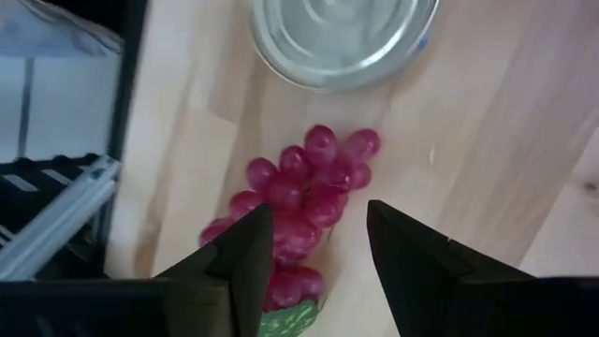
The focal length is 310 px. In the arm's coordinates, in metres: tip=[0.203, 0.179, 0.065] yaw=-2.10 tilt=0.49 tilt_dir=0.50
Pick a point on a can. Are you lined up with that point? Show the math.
Can: pixel (333, 43)
Spot straight below the gripper: (366, 188)
Offset right in the image ≈ -0.009 m
Offset up in the image ≈ 0.069 m
Image right, in the arm's axes = (cos(yaw), sin(yaw)) = (cos(-2.10), sin(-2.10)) = (-0.505, -0.863)
Image up, in the arm's axes = (-sin(yaw), cos(yaw)) = (0.863, -0.505)
Move = offset right * image right + offset up * image up = -0.009 * (-0.505, -0.863) + 0.069 * (0.863, -0.505) = (0.064, -0.027) m
New position = tip + move = (0.203, 0.179) + (0.064, -0.027) = (0.267, 0.152) m
Length of the move = sqrt(0.064^2 + (-0.027)^2) = 0.069 m
Lined up (within 0.02 m)? 0.069 >= 0.02, so no
